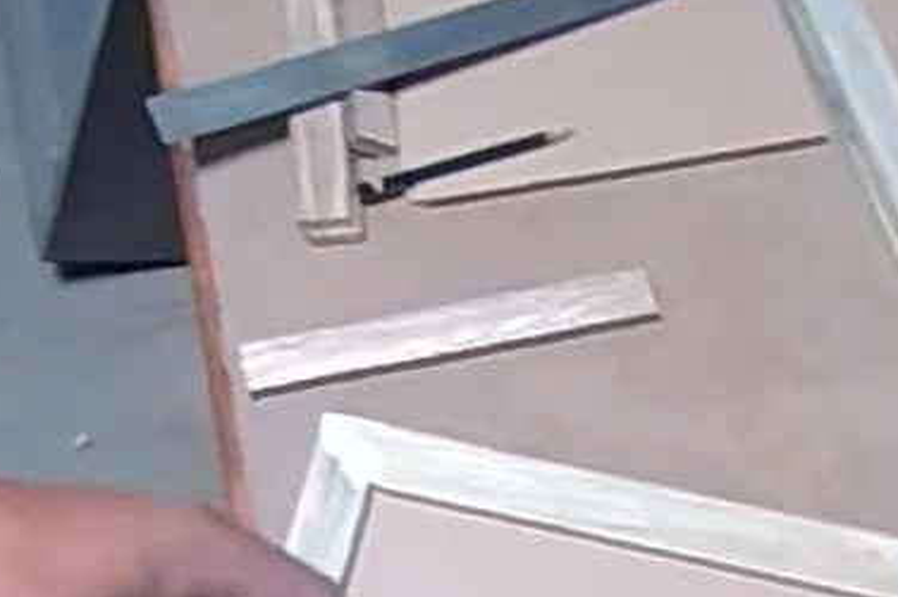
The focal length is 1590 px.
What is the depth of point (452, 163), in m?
0.796
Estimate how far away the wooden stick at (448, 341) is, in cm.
75.3
